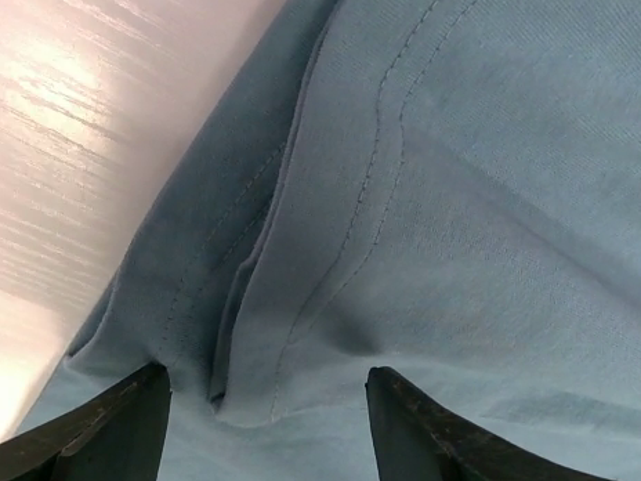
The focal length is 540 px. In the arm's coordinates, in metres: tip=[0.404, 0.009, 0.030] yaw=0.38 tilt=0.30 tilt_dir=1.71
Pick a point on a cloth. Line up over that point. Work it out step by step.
Cloth: pixel (455, 181)
Spot straight below the gripper: (266, 372)
Offset right in the picture ≈ 0.046 m
Offset up in the picture ≈ 0.051 m
Picture right, in the arm's axes = (cos(yaw), sin(yaw)) = (cos(0.38), sin(0.38)) = (0.929, 0.371)
Picture up, in the arm's axes = (-sin(yaw), cos(yaw)) = (-0.371, 0.929)
Move = offset right × picture right + offset up × picture up = 0.046 × (0.929, 0.371) + 0.051 × (-0.371, 0.929) = (0.024, 0.064) m
Target = tip + move = (0.404, 0.009) + (0.024, 0.064) = (0.428, 0.073) m
Length of the move = √(0.024² + 0.064²) = 0.068 m
Lined up already (within 0.02 m)? 0.068 ≥ 0.02, so no
